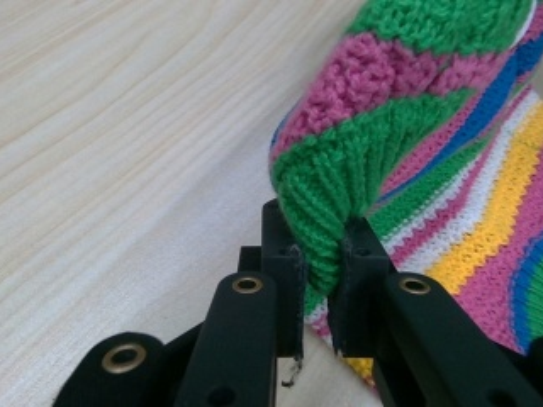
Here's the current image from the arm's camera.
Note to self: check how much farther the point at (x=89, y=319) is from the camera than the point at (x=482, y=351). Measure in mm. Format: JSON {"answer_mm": 79}
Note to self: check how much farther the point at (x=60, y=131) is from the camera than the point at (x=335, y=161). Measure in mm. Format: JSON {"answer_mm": 86}
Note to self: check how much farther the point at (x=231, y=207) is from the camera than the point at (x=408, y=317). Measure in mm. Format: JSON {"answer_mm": 95}
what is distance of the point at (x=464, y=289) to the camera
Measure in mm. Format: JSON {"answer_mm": 131}
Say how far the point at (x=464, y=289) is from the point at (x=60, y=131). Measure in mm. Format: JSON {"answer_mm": 182}
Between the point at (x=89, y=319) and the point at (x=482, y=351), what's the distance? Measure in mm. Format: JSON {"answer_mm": 128}
